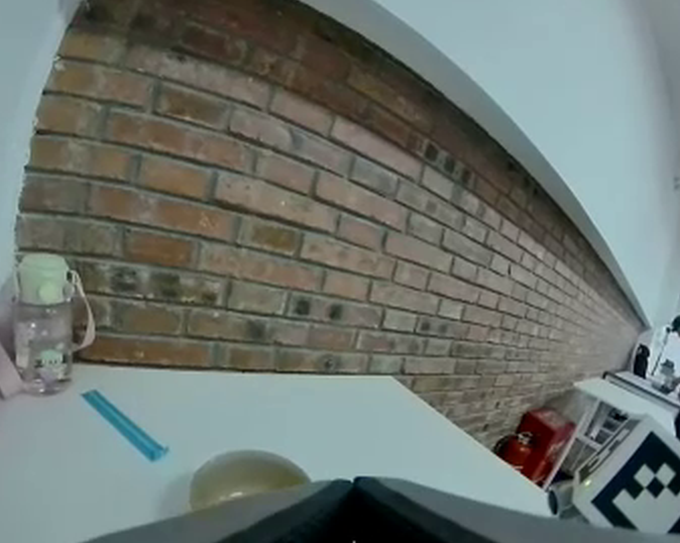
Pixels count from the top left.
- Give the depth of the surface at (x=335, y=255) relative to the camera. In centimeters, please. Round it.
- 63 centimeters.
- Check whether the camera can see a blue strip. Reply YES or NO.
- YES.
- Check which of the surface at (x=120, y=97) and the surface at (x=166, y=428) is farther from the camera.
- The surface at (x=120, y=97).
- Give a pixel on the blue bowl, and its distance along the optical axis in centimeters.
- Not visible.
